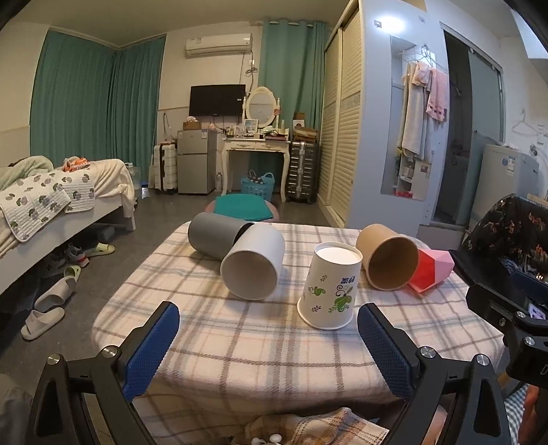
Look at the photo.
<question>Find the distance between the spot at x=204, y=278 and the camera. Report lengths in centimeters. Answer in JSON.</question>
<answer>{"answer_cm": 30.6}</answer>
<question>distance the spot at x=244, y=425 and the spot at x=166, y=402
Report lengths in centimeters. Answer in JSON.</question>
<answer>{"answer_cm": 9.4}</answer>
<question>ok so the spot at x=331, y=130 and the spot at x=166, y=402, which one is further away from the camera in this shot
Answer in JSON.</question>
<answer>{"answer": "spot at x=331, y=130"}</answer>
